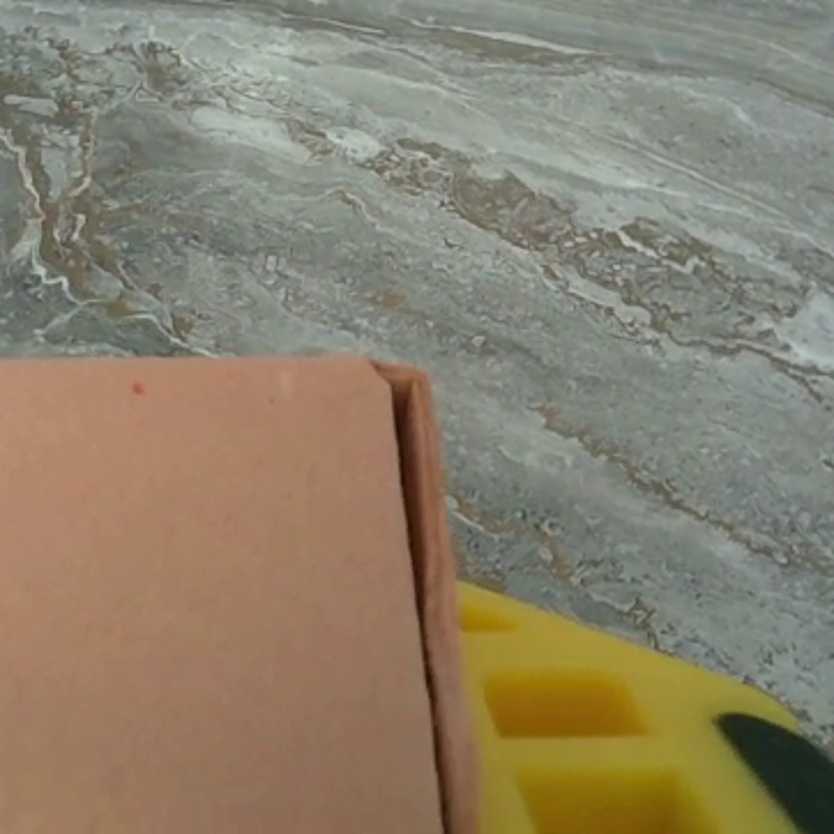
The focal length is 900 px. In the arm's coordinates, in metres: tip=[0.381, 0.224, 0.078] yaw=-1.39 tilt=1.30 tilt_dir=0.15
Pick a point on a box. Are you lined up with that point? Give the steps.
Box: pixel (10, 607)
Spot straight below the gripper: (368, 624)
Error right in the image: about -0.024 m
Error up in the image: about -0.021 m
Image right, in the arm's axes = (cos(yaw), sin(yaw)) = (cos(-1.39), sin(-1.39)) = (0.180, -0.984)
Image up, in the arm's axes = (-sin(yaw), cos(yaw)) = (0.984, 0.180)
Move = error right * image right + error up * image up = -0.024 * (0.180, -0.984) + (-0.021) * (0.984, 0.180) = (-0.025, 0.020) m
Goal = tip + move = (0.381, 0.224) + (-0.025, 0.020) = (0.356, 0.244) m
Distance to move = sqrt((-0.025)^2 + 0.020^2) = 0.032 m
Lined up (within 0.02 m)? 0.032 >= 0.02, so no
